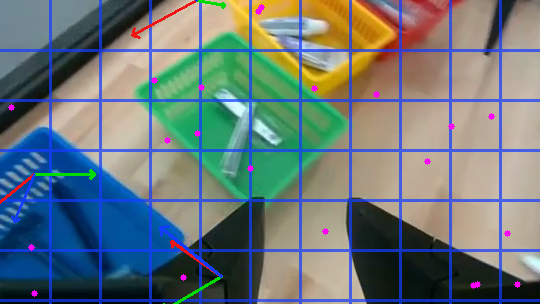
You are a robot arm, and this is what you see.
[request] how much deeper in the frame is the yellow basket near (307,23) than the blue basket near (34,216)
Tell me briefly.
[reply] About 4.1 inches further away.
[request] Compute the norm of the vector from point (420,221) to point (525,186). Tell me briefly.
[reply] I'd say 4.8 inches.
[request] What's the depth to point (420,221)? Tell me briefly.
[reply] It's roughly 11.9 inches from the lens.
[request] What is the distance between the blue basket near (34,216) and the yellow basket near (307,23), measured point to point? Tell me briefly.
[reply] 13.0 inches or so.
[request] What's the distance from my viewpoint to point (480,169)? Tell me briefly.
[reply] About 13.1 inches.
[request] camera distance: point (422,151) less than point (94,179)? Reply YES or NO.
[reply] NO
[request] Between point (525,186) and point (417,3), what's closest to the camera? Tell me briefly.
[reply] Point (525,186) is nearer.
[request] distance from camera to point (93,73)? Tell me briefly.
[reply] I'd say 14.5 inches.
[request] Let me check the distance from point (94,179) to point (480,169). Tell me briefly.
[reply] Roughly 13.9 inches in a straight line.
